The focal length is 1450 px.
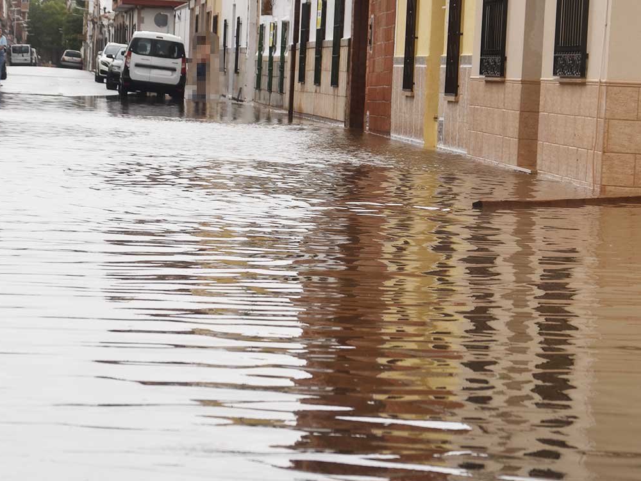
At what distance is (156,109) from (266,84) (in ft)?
32.2

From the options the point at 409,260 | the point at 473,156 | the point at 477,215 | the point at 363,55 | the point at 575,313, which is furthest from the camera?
the point at 363,55

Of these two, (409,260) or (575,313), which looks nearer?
(575,313)

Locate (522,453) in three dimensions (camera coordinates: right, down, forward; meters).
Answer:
(0.54, 0.57, 3.91)

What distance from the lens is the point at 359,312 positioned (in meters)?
6.20

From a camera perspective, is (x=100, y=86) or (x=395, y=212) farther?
(x=100, y=86)

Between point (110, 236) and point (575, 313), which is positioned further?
point (110, 236)

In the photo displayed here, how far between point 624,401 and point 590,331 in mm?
1302

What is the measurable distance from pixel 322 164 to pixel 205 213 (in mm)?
6602

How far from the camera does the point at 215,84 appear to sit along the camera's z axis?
52.8 metres

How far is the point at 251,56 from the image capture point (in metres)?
47.0

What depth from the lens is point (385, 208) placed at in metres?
11.3

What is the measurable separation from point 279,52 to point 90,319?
116ft

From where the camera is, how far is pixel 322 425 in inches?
163

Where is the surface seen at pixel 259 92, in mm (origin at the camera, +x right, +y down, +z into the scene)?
(-1891, -4634, 45373)

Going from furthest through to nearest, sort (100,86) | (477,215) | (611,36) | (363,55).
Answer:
(100,86)
(363,55)
(611,36)
(477,215)

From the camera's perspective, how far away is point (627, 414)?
14.5 feet

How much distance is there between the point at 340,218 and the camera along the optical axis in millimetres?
10312

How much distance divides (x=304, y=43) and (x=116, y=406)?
32644 mm

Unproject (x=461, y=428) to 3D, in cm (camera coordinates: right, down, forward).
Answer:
(41, 54, 417)

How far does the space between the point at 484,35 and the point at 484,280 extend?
38.6 feet

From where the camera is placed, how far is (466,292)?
22.6ft

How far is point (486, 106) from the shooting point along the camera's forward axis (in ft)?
60.7
